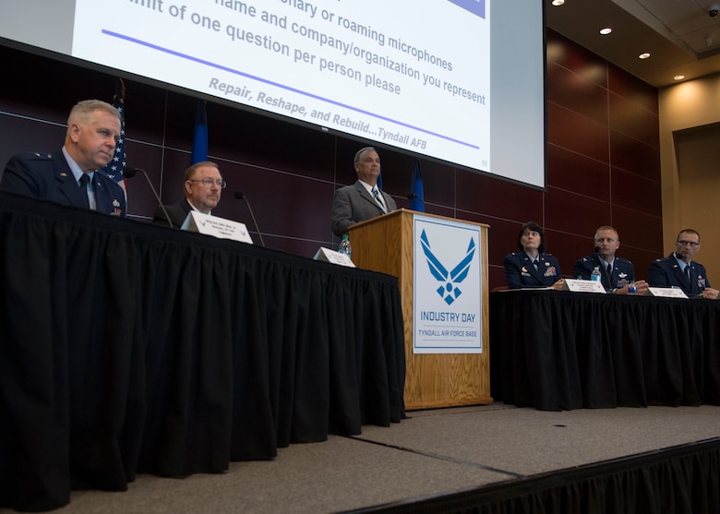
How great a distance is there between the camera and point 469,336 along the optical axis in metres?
2.80

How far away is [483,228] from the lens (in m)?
2.95

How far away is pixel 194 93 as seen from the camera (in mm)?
2959

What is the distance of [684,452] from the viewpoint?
194cm

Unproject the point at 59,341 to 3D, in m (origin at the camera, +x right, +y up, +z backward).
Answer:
(-0.59, -0.17, -1.19)

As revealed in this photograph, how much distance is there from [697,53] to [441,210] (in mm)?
4058

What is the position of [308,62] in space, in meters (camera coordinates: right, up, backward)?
(-0.28, 1.08, -3.35)

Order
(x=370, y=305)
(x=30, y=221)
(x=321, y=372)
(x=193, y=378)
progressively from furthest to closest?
(x=370, y=305) → (x=321, y=372) → (x=193, y=378) → (x=30, y=221)

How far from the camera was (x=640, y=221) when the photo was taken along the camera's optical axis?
23.5 ft

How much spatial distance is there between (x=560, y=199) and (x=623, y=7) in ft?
6.20

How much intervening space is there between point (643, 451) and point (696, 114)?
6.68m

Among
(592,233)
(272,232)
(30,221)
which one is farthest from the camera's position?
(592,233)

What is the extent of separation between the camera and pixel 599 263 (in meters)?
4.18

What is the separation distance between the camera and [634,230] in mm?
7059

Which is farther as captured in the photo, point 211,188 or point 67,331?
point 211,188

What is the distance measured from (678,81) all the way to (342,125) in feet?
18.8

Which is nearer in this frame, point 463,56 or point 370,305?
point 370,305

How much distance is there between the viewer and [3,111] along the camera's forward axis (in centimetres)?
301

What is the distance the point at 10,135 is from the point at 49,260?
7.34 feet

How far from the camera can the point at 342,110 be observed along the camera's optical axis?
3.53 m

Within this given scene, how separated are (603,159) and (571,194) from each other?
76 cm

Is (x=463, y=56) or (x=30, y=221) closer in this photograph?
(x=30, y=221)

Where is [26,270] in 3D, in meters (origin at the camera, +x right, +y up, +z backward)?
(-0.64, -0.03, -1.16)
